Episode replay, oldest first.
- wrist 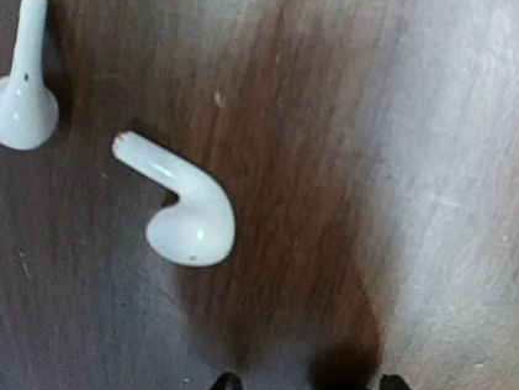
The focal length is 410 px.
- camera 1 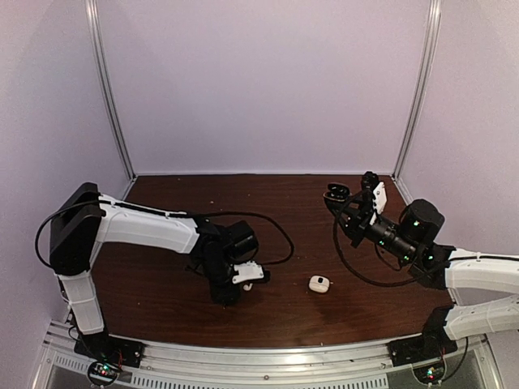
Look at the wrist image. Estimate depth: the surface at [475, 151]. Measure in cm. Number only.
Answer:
7.8
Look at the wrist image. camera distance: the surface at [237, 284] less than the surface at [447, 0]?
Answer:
nope
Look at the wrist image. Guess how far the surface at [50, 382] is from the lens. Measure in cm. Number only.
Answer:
11.3
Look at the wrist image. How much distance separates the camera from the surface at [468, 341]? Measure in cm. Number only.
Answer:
9.4
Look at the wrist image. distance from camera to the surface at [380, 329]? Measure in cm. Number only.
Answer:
9.4
